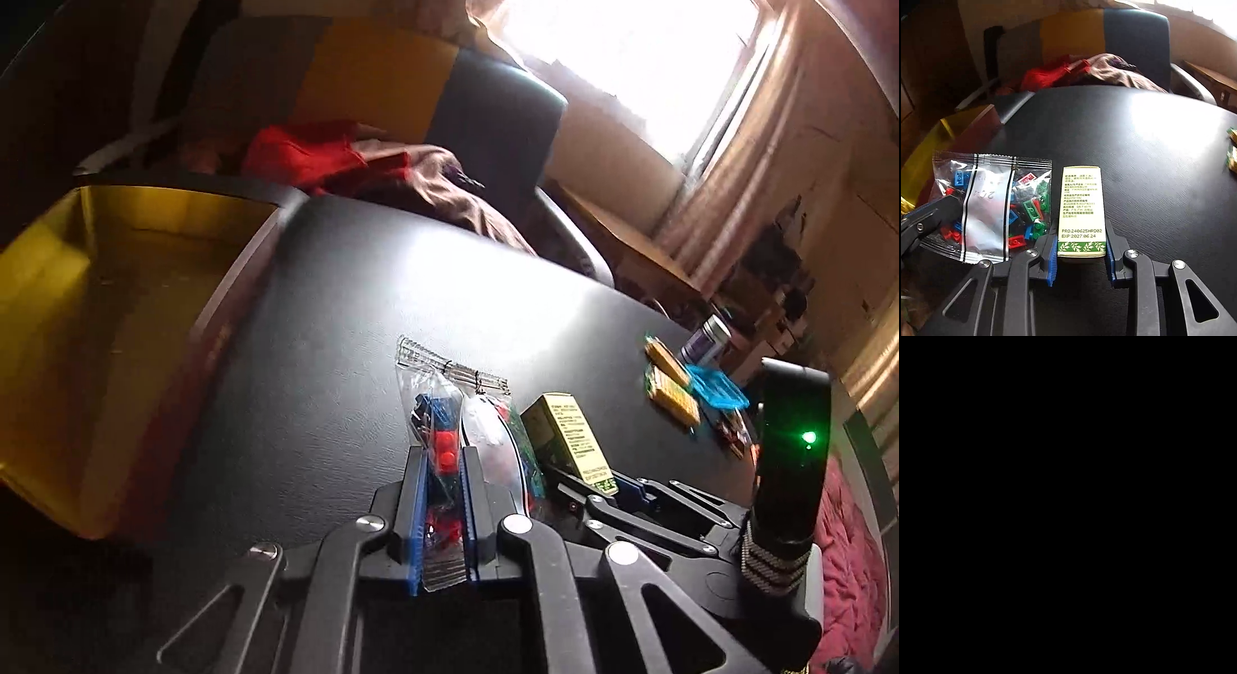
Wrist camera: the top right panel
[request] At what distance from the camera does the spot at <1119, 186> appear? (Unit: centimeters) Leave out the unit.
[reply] 17
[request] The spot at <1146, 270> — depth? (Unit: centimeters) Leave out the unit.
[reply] 6
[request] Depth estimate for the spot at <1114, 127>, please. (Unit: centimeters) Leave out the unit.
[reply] 25
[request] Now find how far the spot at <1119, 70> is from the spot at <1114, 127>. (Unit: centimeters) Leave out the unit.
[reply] 38
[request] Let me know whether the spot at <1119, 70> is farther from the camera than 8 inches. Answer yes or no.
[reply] Yes
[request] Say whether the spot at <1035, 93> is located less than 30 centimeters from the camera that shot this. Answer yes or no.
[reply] No
